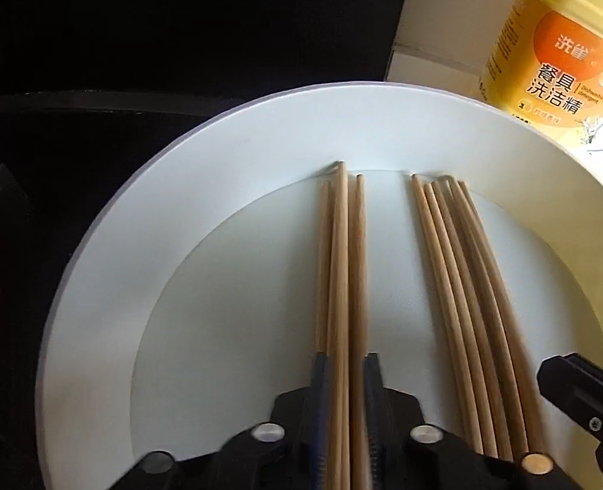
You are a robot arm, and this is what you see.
How far off is the point at (315, 32) from whoever took this picture, in cm? Round it. Say it as you would aloud.
Twenty centimetres.
Tell me how far into the scene the point at (433, 130) sits, measured from the camera. Give it in cm. Round it. Say it as you would aloud.
Eighteen centimetres.
From this vantage point, how far off is the point at (361, 477), in cm? Round it. Say it as you would aloud.
Twelve centimetres.
Compute the depth of the point at (103, 341) in camera coordinates. Give it in cm. Round it. Say it as you would aloud.
Thirteen centimetres.
Camera distance of the point at (504, 440), in cm? Round it. Say it as you would aloud.
Thirteen centimetres.
Let me know whether the point at (124, 234) is farther from the camera than 30 centimetres. Reply YES or NO.
NO.
Give the depth of the point at (519, 256) relative to the camera. Give it in cm. Round it. Say it as you would aloud.
Eighteen centimetres.
